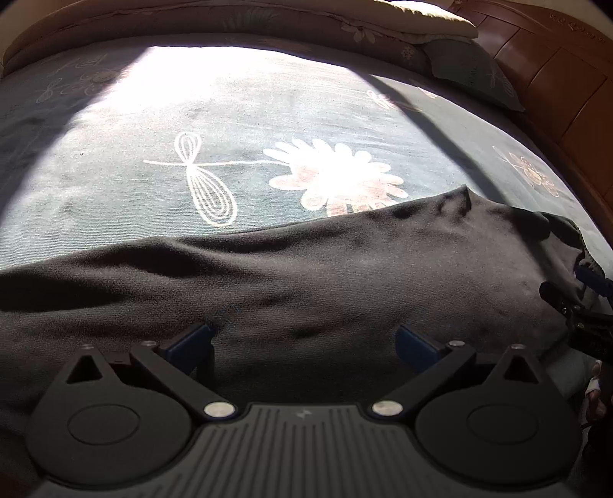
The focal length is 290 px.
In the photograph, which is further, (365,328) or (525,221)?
(525,221)

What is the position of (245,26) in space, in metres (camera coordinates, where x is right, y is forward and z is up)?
(-0.176, 0.638, 0.706)

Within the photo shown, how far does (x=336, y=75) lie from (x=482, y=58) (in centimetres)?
71.3

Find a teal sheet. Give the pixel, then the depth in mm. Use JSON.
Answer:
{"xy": [230, 126], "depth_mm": 290}

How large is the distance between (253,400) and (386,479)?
0.108 m

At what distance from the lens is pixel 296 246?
0.196m

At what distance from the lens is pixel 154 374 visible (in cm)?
7.3

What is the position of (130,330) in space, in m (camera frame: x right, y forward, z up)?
(-0.099, 0.138, -0.040)

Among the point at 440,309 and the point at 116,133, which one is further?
the point at 116,133

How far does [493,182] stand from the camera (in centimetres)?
36.8

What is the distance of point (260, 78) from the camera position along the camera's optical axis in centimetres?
40.3

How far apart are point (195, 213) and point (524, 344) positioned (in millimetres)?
301

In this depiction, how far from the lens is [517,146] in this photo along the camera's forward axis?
59.1 cm

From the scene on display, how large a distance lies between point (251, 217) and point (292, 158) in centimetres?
9.5

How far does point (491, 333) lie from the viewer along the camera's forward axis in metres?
0.191

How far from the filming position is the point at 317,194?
248 millimetres

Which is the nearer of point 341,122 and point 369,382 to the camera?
point 369,382

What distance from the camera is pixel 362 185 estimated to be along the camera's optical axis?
272 millimetres
